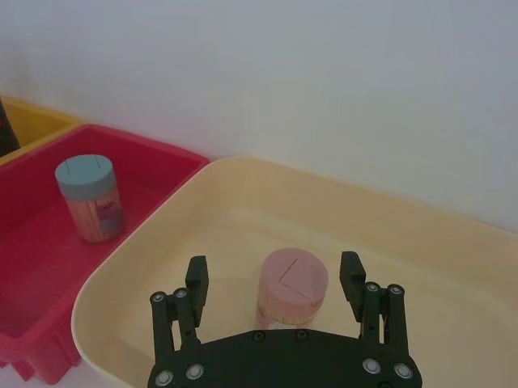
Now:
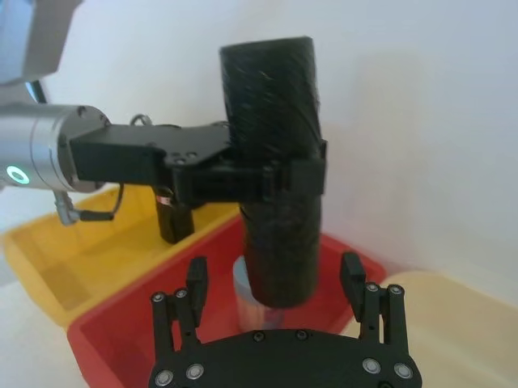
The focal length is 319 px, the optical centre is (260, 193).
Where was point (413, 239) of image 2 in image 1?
[233, 125]
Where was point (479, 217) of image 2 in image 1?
[274, 92]
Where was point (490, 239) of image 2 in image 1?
[285, 111]
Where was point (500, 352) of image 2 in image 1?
[304, 205]
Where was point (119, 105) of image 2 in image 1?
out of view
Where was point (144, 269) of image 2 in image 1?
out of view
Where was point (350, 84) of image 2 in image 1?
out of view
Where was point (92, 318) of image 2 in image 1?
out of view
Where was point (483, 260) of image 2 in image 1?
[283, 131]
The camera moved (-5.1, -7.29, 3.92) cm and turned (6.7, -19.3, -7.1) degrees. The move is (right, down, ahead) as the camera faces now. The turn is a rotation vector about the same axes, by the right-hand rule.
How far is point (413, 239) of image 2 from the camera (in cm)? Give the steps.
Same point in image 1: (233, 125)
Lens distortion: small
With the camera's turn undone = (233, 125) rotated by (-6.7, 19.3, 7.1) degrees = (348, 166)
Disparity in y = 166 - 239 = -73 px
Pixels from centre = 166 - 193 = -27 px
Depth = (focal length · move down - pixels from centre · move ahead) / disparity = (319 · (-7.29) - (-27) · 3.92) / (-73) = (-2325.51 - (-105.84)) / (-73) = -2219.67 / (-73) = 30.4 cm
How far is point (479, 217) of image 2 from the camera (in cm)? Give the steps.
Same point in image 1: (274, 92)
Lens distortion: small
With the camera's turn undone = (274, 92) rotated by (-6.7, 19.3, 7.1) degrees = (396, 135)
Disparity in x = 396 - 479 = -83 px
Pixels from centre = 396 - 260 = 136 px
Depth = (focal length · move right - pixels from centre · move ahead) / disparity = (319 · (-5.1) - 136 · 3.92) / (-83) = (-1626.9 - 533.12) / (-83) = -2160.02 / (-83) = 26.0 cm
